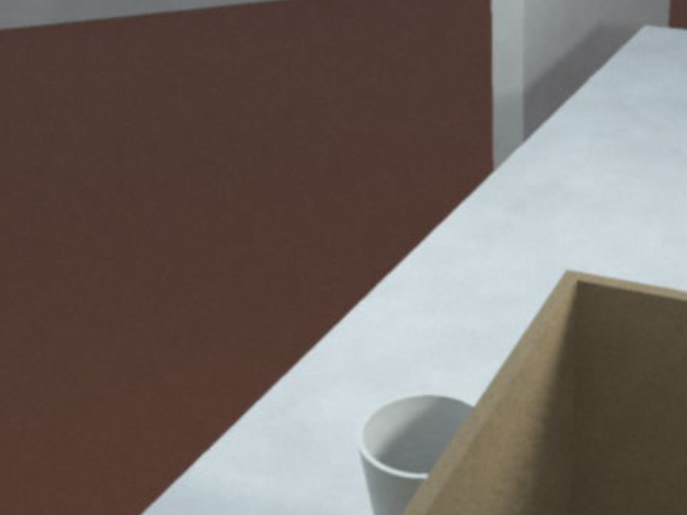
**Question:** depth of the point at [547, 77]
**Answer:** about 1.44 metres

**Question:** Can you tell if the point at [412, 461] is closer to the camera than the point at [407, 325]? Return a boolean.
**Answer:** true

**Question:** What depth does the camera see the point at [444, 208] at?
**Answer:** about 2.45 metres

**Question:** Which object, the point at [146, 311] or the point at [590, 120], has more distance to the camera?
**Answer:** the point at [146, 311]

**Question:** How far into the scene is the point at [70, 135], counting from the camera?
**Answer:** about 2.90 metres

